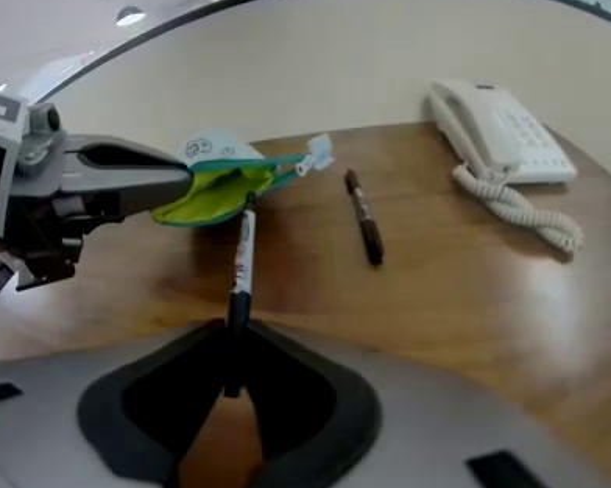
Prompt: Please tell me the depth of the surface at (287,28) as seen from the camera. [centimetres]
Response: approx. 29.4 cm

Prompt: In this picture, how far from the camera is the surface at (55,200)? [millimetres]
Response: approx. 93 mm

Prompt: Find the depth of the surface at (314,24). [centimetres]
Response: approx. 29.2 cm

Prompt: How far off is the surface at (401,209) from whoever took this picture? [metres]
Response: approx. 0.255 m

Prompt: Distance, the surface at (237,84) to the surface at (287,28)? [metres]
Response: approx. 0.135 m

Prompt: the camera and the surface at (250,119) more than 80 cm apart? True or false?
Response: false

